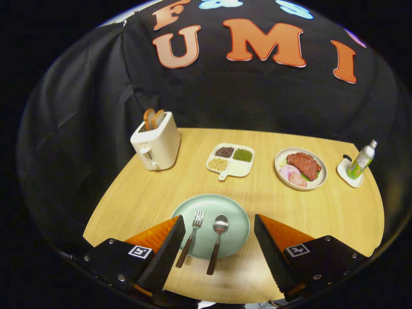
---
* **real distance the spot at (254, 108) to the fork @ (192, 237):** 676 millimetres
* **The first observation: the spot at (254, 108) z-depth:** 644 millimetres
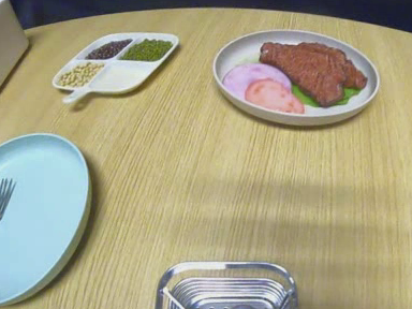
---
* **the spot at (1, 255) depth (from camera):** 308 millimetres
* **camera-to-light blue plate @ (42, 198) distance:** 348 millimetres
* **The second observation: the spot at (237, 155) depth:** 361 millimetres
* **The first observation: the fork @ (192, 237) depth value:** 300 millimetres
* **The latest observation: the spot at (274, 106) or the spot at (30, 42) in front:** The spot at (274, 106)
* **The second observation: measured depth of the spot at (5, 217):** 339 millimetres
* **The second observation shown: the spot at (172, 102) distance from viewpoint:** 433 millimetres
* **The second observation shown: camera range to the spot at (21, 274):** 289 millimetres
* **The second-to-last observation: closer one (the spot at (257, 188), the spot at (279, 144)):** The spot at (257, 188)
